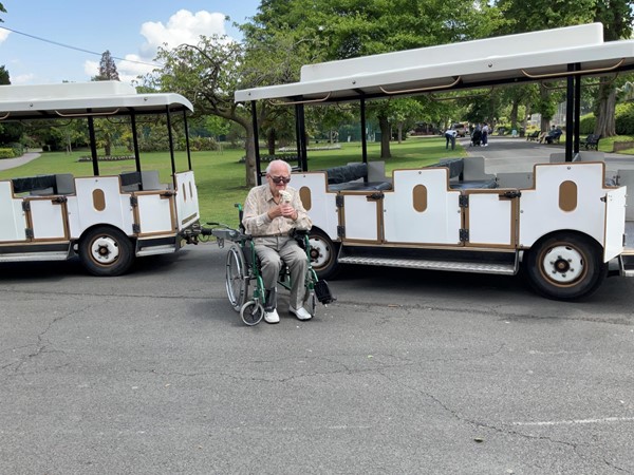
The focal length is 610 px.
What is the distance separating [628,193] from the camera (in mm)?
7297

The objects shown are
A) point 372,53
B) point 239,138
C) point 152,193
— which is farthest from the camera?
point 239,138

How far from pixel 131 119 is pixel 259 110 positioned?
7.94 m

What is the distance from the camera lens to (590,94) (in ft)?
119

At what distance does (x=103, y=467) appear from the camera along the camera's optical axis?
11.0ft

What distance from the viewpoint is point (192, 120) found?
18.9 m

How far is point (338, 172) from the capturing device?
8.09 metres

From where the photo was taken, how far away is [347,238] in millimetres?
7207

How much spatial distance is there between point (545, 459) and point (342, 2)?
980 inches

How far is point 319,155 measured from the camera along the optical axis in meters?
34.3

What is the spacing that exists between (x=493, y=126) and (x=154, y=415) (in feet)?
253

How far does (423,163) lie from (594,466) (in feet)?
72.7

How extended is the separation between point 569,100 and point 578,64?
0.41 meters

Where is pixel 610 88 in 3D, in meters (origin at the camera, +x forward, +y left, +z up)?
(27.84, -13.46, 6.87)

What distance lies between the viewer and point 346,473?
10.6 feet

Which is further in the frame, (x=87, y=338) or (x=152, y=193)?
(x=152, y=193)

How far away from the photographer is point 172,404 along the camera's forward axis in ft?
13.6

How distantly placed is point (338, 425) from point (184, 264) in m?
5.60

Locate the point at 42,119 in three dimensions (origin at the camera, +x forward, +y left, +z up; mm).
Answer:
(9602, 4342, 1866)

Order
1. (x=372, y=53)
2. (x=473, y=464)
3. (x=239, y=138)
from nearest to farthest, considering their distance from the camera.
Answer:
1. (x=473, y=464)
2. (x=372, y=53)
3. (x=239, y=138)

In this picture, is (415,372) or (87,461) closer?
(87,461)

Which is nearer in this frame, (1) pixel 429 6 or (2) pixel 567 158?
(2) pixel 567 158

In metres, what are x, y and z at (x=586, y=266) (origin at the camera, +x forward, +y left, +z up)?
(5.95, -2.65, -0.28)
